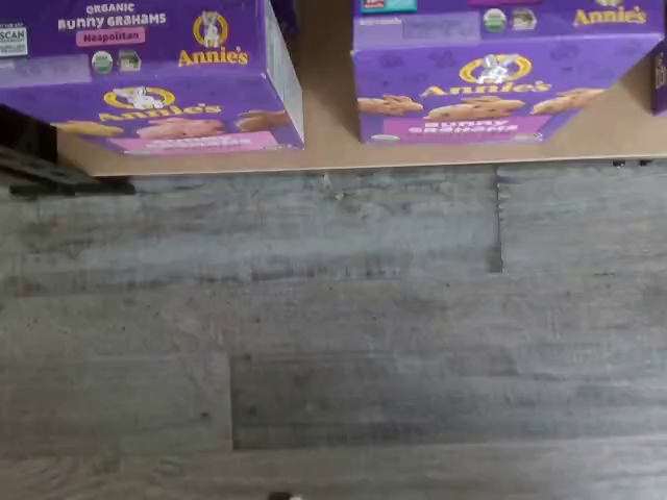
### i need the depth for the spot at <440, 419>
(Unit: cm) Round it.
54 cm

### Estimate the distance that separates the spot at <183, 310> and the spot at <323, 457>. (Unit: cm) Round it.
18 cm

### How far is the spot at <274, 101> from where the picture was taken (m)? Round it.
0.33 m

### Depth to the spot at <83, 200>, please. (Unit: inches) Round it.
22 in

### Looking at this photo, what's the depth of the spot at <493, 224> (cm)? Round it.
54 cm

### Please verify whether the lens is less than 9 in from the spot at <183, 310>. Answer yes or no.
no

